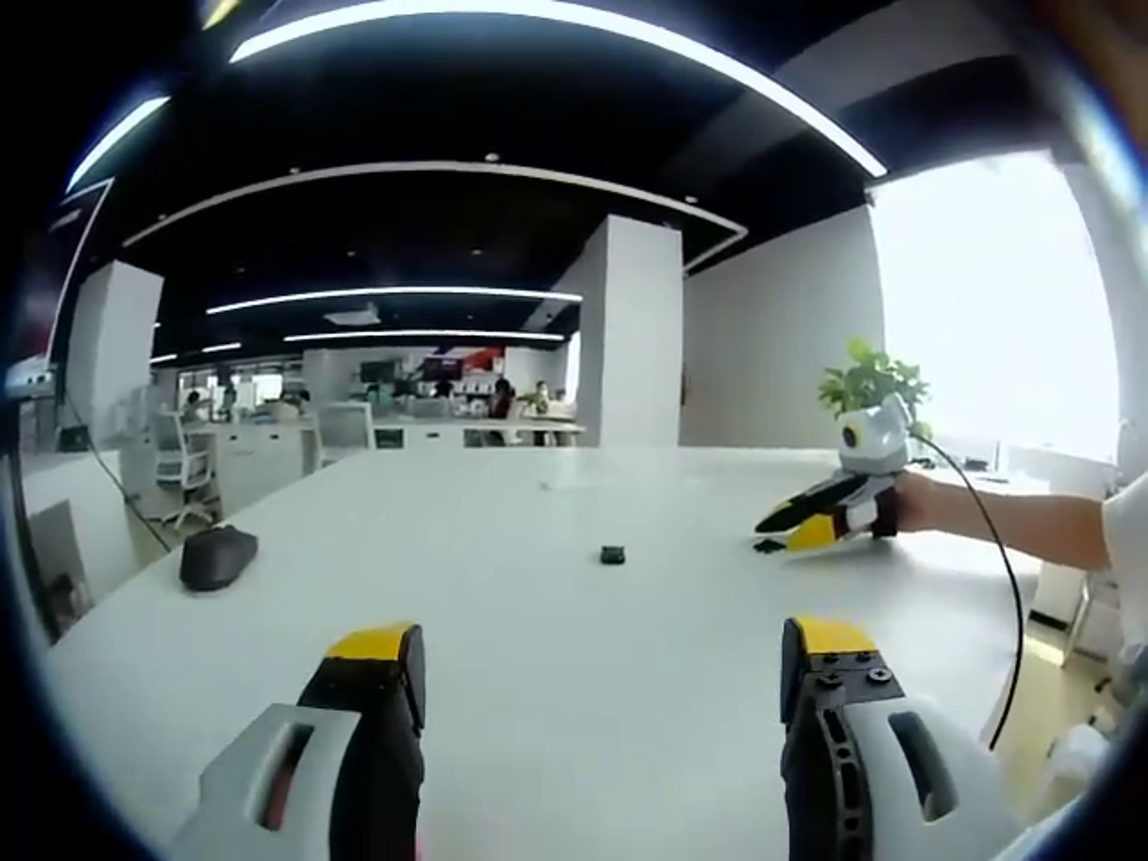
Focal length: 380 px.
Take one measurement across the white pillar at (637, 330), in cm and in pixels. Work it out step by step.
Actual size ≈ 83.0 cm
Edge pixels: (582, 330), (680, 330)
Size in pixels = 680 - 582 = 98 px
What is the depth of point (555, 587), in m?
0.24
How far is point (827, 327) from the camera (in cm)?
229.2
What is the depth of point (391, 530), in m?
0.32
